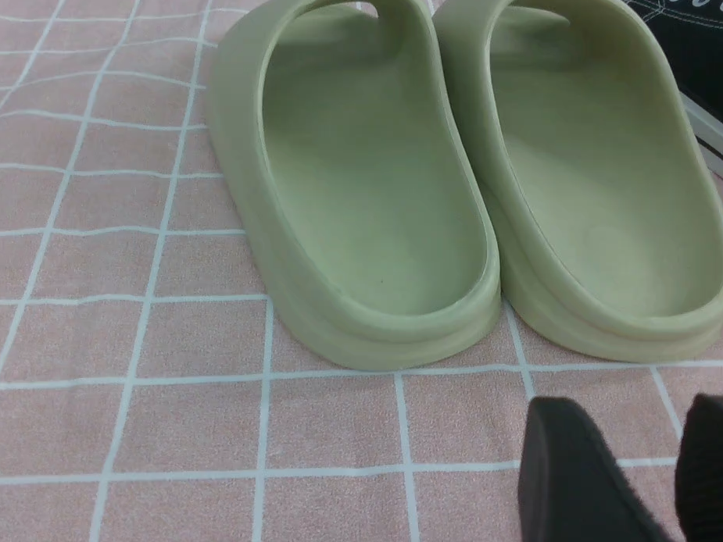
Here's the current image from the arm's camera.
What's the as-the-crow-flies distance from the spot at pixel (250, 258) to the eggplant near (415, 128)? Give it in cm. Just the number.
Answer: Eggplant not found
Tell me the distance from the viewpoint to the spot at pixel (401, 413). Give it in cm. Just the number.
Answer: 24.6
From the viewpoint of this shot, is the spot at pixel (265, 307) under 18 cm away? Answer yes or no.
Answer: No
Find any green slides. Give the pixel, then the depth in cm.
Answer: (363, 205), 29.8 cm
